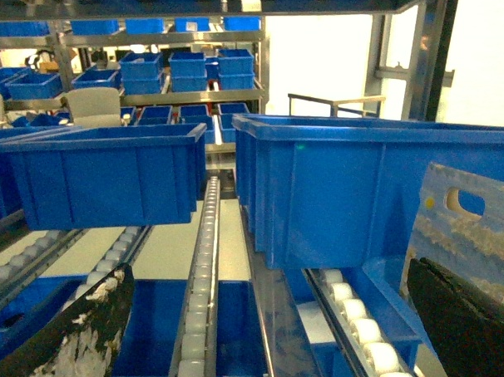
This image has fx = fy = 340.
Prompt: Estimate the straight-line distance from the gripper tips to the conveyor at pixel (200, 273).
Response: 37.8 centimeters.

Prompt: Would moving the gripper 6.4 centimeters in its pointing direction leave it still before the flower gift bag at pixel (462, 215)?
Response: Yes.

Prompt: how far sideways is the flower gift bag at pixel (462, 215) from the tool tip
Response: 17.2 centimeters right.

